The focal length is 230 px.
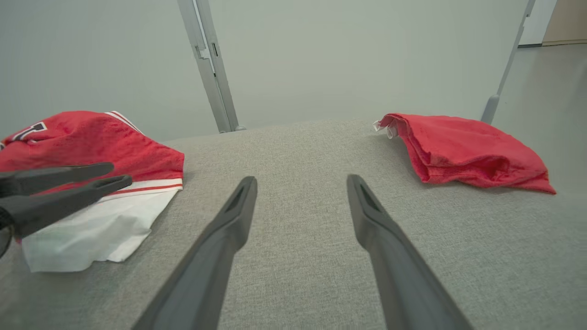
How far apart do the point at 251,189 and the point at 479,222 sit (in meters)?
0.237

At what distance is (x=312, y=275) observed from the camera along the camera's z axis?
0.190m

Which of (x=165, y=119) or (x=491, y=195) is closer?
(x=491, y=195)

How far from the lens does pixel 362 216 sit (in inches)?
3.30

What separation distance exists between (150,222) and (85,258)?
59 millimetres

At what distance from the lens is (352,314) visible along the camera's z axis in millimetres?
165

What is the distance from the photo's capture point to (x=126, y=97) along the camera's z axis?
684mm

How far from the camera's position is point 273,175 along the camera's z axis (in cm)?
30.1

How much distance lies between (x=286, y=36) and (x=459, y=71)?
59.5 cm

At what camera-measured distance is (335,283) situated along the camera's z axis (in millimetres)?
182

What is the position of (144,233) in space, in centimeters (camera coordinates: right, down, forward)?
(-15.5, 7.3, 23.3)

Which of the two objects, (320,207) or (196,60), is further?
(196,60)

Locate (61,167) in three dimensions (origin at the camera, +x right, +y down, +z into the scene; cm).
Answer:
(-21.3, 0.3, 20.0)

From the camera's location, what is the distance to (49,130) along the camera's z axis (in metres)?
0.223

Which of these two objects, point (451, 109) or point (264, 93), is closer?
point (264, 93)

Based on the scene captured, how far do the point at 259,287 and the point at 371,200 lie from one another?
0.461ft

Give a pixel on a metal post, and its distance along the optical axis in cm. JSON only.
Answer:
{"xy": [208, 64], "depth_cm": 66.8}

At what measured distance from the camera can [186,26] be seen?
60.7 cm
